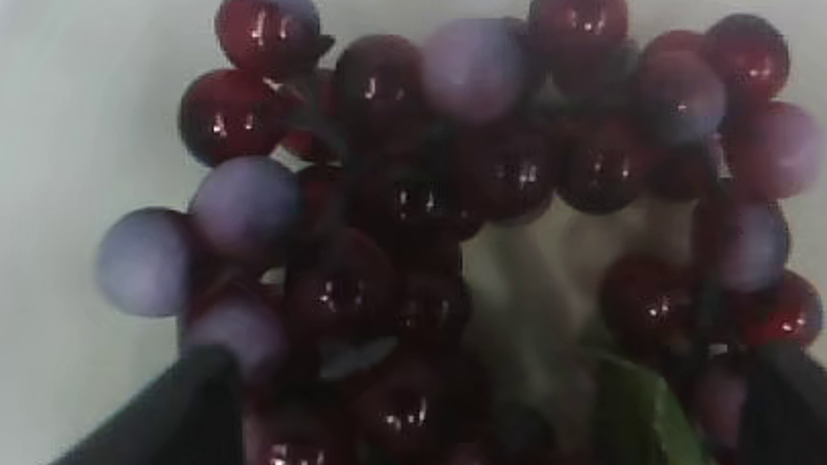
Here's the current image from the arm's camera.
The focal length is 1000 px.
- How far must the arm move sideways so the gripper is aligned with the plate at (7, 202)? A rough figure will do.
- Left 102 millimetres
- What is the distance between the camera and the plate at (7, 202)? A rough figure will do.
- 212 millimetres
